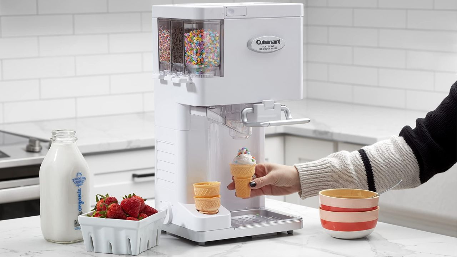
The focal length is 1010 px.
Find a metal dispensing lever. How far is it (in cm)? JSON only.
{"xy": [273, 122], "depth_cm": 183.3}
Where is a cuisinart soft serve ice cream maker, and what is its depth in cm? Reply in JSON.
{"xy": [221, 107], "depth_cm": 185.9}
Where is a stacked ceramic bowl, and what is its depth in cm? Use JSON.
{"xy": [348, 212], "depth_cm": 179.9}
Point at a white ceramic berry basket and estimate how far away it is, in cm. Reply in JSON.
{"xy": [121, 233], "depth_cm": 172.7}
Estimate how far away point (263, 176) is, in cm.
195.1
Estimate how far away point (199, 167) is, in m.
1.861
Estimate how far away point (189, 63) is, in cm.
180.4
